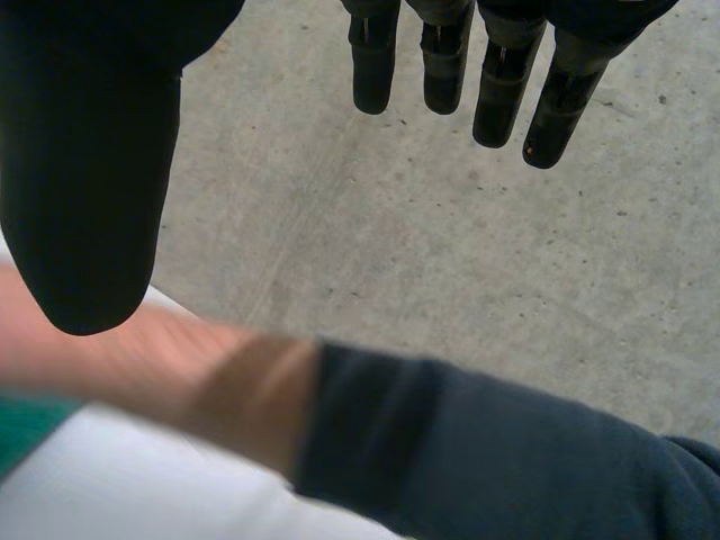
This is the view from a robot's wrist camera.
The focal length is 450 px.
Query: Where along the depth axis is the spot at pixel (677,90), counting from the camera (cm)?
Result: The depth is 56.1 cm.
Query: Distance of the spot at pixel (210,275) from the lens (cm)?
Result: I'd estimate 73.2 cm.
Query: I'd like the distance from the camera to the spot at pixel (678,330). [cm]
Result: Looks like 57.1 cm.
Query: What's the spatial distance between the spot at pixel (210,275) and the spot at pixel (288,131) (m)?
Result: approx 0.266 m
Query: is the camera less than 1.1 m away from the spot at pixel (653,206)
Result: yep
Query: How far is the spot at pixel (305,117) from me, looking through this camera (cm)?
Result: It's roughly 68.4 cm from the lens.
